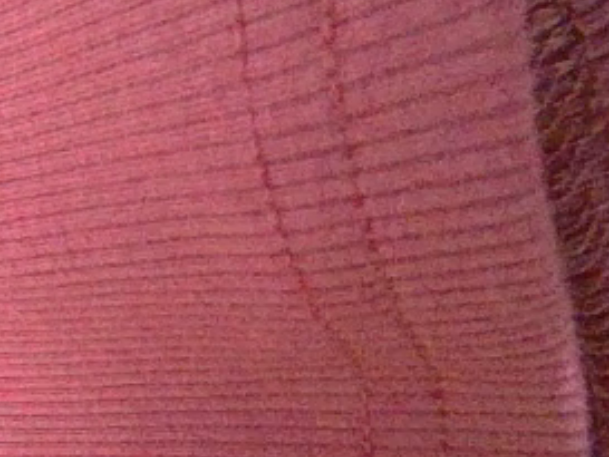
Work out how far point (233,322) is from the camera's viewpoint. Point (233,322) sits about 3.1 in away.
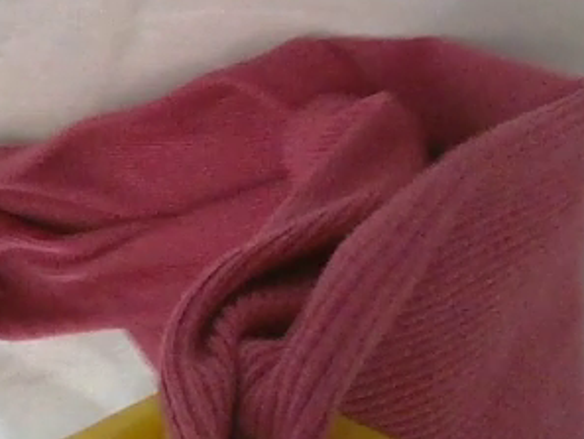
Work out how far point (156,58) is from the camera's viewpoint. Point (156,58) sits about 8.4 in away.
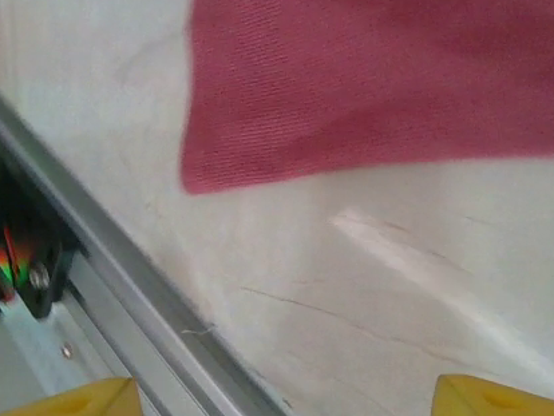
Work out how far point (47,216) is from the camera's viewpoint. Point (47,216) sits about 12.8 in away.
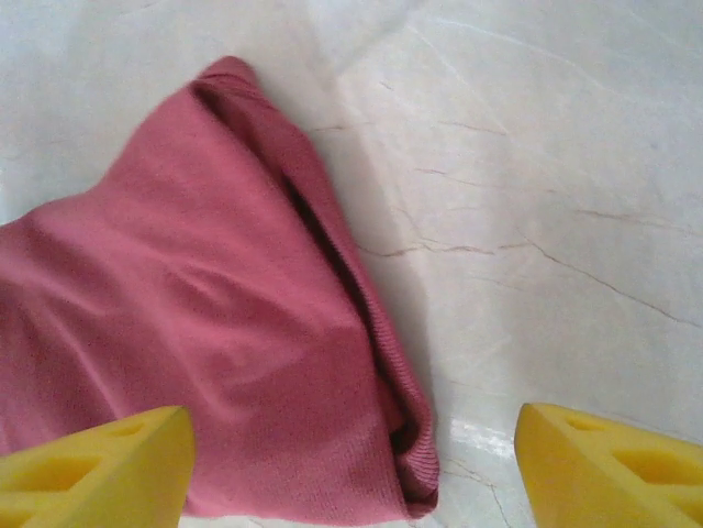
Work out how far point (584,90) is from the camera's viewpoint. Point (584,90) sits about 5.1 in away.
